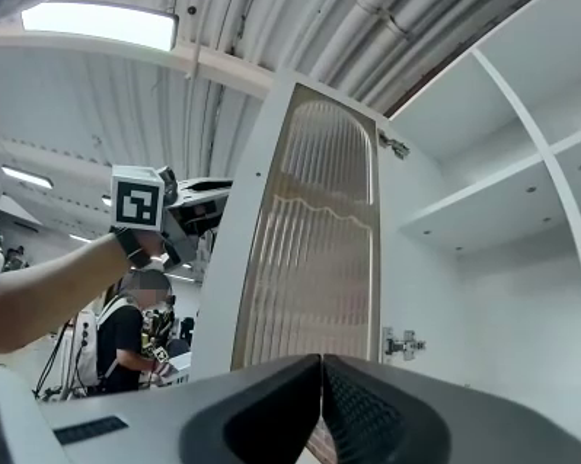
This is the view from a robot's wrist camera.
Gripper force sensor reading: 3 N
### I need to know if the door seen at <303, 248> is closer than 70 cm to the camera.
yes

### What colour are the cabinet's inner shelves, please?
The shelves are white.

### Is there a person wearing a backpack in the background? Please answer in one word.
Yes

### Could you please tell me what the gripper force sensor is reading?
3 N

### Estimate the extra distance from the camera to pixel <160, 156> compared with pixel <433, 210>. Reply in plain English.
Pixel <160, 156> sits 200.3 cm further back.

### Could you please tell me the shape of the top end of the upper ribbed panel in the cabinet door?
A rounded arch

